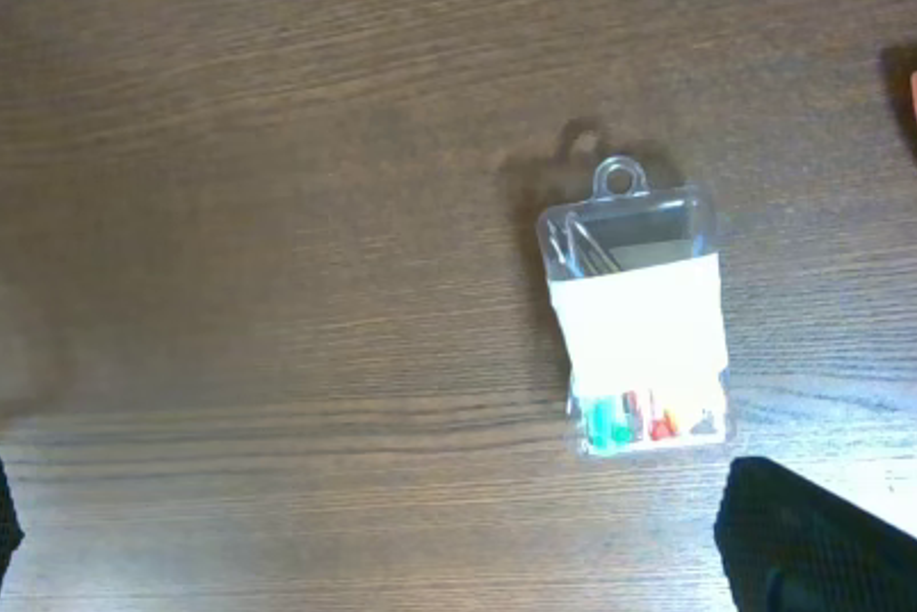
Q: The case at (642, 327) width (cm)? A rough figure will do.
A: 7
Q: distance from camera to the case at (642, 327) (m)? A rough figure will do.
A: 0.30
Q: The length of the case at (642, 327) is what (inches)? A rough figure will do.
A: 5
